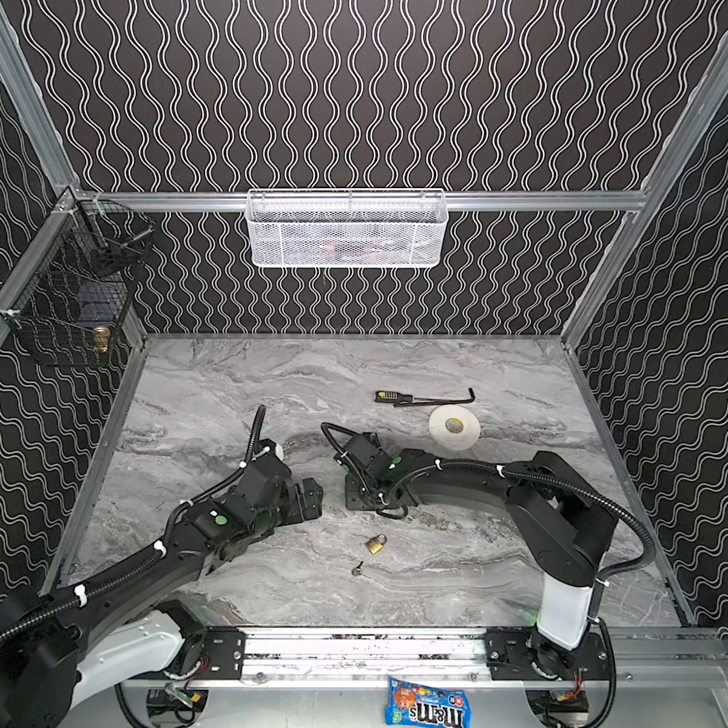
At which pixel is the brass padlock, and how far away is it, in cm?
(375, 545), 86.6 cm
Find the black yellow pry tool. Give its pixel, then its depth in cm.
(396, 398), 106.9 cm
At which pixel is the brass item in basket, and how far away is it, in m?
(101, 333), 0.820 m
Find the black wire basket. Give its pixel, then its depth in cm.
(70, 301), 95.6 cm
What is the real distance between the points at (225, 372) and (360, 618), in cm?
64.5
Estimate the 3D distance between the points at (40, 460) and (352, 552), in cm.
61.7
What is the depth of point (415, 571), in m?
0.85
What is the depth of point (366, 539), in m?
0.88
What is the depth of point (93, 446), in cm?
104.7
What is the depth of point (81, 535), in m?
0.91
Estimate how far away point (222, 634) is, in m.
0.77
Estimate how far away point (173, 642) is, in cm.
62.2
